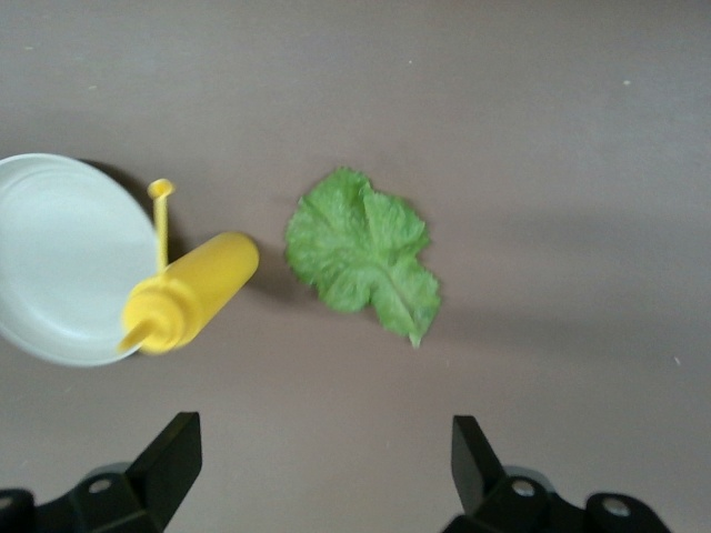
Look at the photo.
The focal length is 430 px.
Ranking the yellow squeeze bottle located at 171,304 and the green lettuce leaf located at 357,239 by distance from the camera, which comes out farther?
the green lettuce leaf
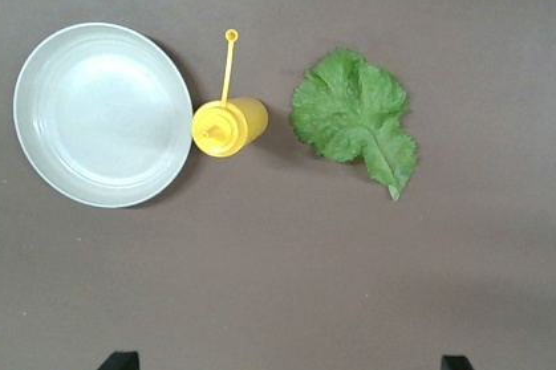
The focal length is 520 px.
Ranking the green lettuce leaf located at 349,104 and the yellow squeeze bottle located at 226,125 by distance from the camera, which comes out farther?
the green lettuce leaf
